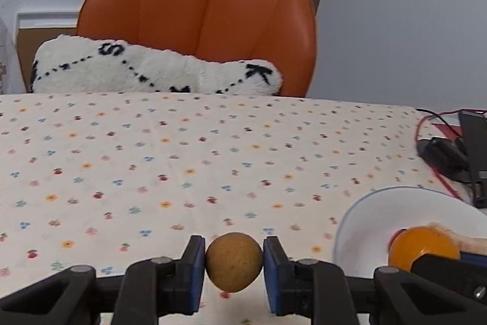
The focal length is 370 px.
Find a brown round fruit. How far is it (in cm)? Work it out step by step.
Pixel: (233, 261)
Edges: (212, 282), (254, 239)
Apparent size = √((254 - 212)² + (282 - 239)²) = 60 px
Real size ≈ 2.5 cm
Distance from the camera = focal length × real size / apparent size = 370 × 2.5 / 60 = 15.4 cm
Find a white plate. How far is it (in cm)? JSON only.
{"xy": [384, 212], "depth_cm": 26.6}
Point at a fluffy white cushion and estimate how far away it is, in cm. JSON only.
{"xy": [68, 64], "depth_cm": 60.6}
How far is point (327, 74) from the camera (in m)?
1.627
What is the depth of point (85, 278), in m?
0.093
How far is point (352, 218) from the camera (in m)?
0.243
